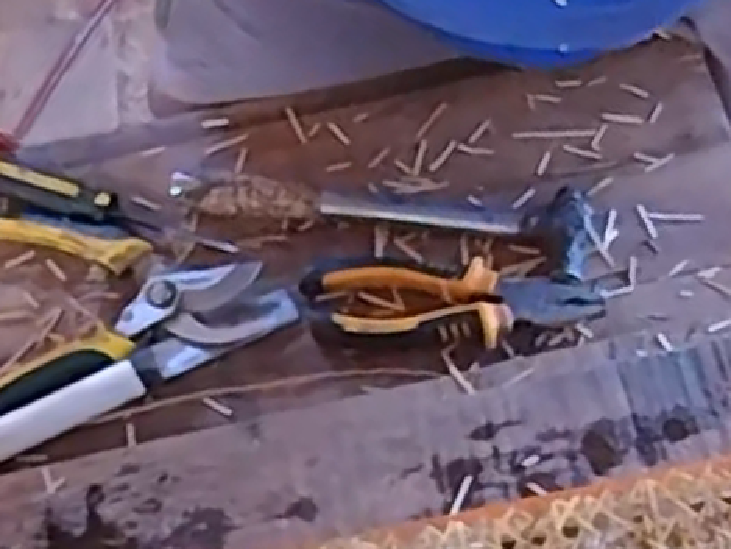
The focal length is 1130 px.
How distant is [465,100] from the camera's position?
2.252ft

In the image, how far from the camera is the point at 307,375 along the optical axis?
2.035 feet

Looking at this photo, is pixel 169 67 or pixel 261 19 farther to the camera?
pixel 169 67

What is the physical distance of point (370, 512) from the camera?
0.50 meters

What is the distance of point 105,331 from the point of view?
0.62 m

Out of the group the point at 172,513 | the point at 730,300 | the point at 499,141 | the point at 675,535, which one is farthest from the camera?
the point at 499,141

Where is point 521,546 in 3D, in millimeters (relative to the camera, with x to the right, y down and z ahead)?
(64, 111, 459)

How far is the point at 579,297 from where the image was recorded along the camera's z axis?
612mm

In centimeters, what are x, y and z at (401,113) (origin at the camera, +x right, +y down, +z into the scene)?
(2.2, -9.8, 69.1)

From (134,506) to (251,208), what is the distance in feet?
0.68

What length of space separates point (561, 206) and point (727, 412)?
17.9 cm

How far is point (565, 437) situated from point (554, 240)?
15.5 centimetres

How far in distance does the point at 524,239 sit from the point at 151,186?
8.94 inches

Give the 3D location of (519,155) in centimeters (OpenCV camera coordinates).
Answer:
(9.1, -7.0, 66.9)

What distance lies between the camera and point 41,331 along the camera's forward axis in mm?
649

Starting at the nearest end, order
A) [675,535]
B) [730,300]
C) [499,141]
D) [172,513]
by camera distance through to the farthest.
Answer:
1. [675,535]
2. [172,513]
3. [730,300]
4. [499,141]

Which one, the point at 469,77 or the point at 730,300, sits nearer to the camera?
the point at 730,300

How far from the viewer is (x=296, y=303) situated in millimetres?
636

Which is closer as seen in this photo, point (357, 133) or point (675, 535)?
point (675, 535)

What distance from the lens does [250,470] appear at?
51.5 cm

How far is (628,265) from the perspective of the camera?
2.061ft

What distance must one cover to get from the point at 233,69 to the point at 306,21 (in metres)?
0.08

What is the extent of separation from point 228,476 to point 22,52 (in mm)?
1375
